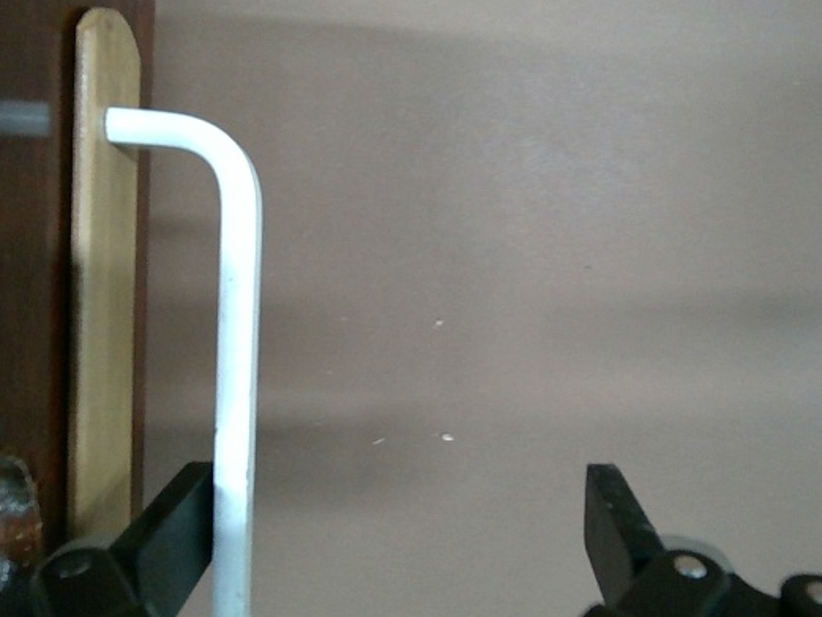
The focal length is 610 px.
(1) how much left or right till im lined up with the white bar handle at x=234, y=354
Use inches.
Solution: 1.3 in to the left
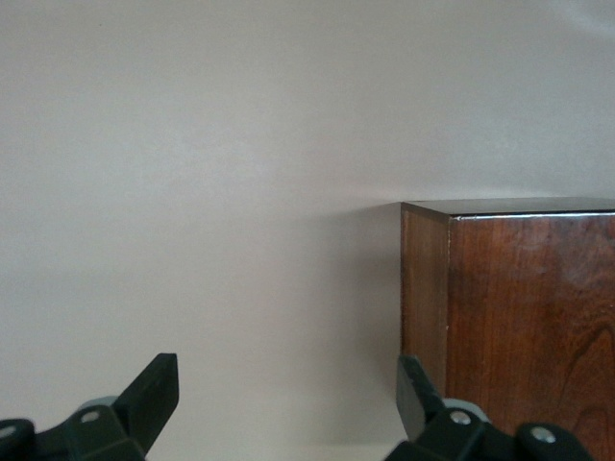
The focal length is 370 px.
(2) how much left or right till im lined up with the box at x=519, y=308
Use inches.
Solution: 8.6 in to the right
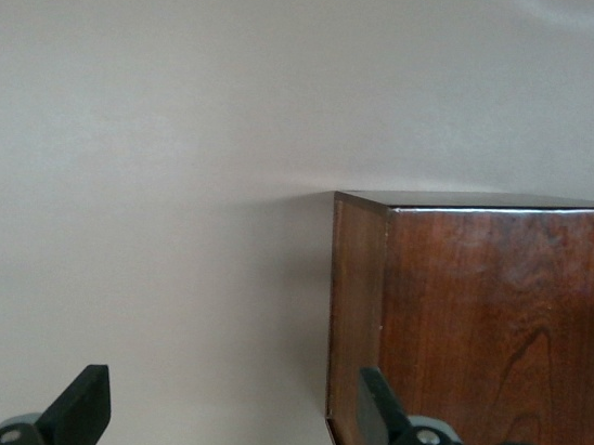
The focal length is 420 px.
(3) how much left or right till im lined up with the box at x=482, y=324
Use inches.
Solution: 8.7 in to the right
